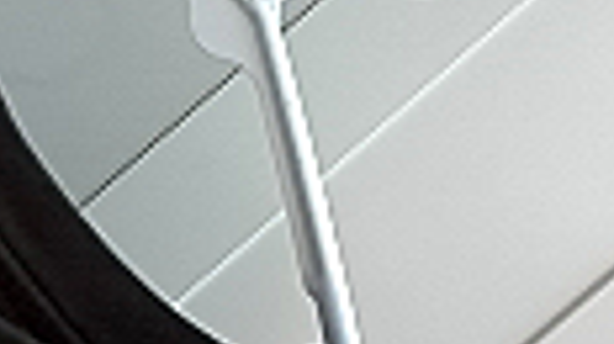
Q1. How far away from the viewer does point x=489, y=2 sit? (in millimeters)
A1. 406 mm

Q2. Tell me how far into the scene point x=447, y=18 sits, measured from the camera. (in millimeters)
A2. 424 mm

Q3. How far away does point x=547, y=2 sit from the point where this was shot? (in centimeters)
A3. 40.9 cm

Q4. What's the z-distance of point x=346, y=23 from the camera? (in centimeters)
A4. 42.3 cm

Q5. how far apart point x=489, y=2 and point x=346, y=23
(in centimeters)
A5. 11.4 cm

